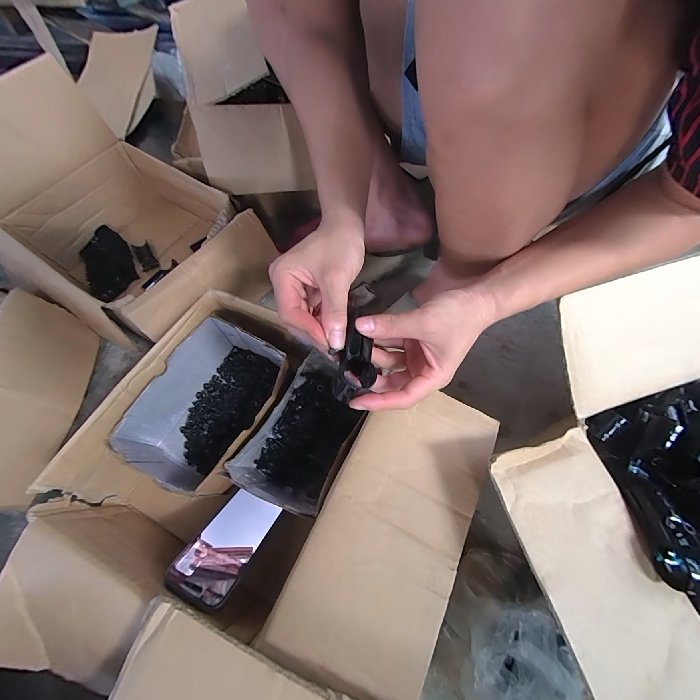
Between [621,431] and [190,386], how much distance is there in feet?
1.835

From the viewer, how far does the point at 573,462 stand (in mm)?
298

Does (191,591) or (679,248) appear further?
(191,591)

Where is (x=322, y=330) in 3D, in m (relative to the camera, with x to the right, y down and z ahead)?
(-0.024, -0.017, 0.261)

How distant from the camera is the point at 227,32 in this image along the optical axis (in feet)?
1.757

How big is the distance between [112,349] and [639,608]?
775 millimetres

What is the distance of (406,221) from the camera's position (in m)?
0.516

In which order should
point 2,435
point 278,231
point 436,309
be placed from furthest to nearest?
point 278,231
point 2,435
point 436,309

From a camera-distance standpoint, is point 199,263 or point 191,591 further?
point 199,263

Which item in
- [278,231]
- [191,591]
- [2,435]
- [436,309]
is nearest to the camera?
[436,309]

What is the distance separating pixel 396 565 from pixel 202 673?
0.569 feet

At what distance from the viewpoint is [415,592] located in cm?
27.5

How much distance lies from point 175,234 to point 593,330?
0.865 m

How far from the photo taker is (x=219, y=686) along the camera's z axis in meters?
0.234

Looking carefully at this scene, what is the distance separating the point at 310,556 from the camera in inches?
11.11

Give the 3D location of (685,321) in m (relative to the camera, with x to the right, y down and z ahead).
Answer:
(0.378, -0.032, 0.342)

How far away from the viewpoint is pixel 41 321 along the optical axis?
1.586 ft

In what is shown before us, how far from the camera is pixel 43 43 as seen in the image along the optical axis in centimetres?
76.5

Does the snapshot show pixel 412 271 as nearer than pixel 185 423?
No

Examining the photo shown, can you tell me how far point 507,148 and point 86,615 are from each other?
0.522 m

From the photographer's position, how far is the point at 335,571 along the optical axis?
27.9cm

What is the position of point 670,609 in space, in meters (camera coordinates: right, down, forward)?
(0.261, 0.211, 0.247)

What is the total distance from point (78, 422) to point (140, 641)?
0.395 metres
